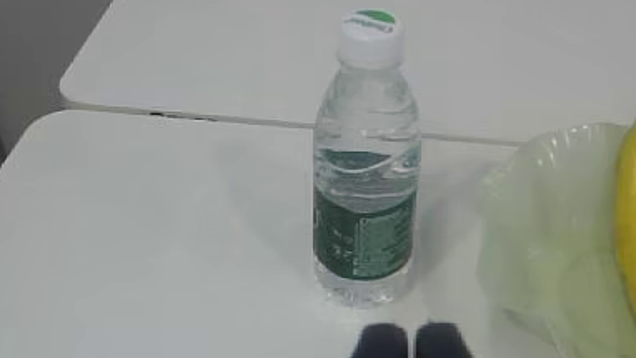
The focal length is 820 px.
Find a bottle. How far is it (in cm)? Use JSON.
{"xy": [367, 132], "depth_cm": 40.3}
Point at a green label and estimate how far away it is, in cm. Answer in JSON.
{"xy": [358, 245], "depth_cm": 43.7}
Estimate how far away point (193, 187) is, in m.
0.551
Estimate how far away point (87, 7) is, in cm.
125.3
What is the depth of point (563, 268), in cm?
50.9
